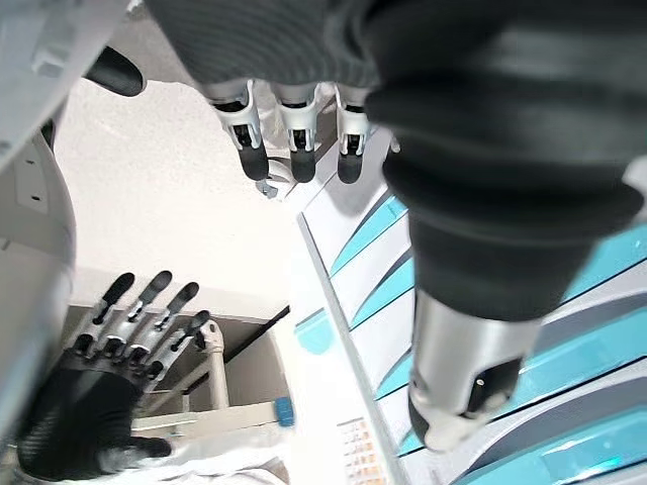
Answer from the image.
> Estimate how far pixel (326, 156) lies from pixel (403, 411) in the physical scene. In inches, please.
21.2 inches
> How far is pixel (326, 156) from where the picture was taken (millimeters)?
707 millimeters
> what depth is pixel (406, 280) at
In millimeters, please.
475 millimeters
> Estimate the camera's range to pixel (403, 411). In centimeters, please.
43.5 centimeters
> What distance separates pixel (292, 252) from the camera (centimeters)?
82.1 centimeters
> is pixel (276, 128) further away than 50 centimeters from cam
Yes
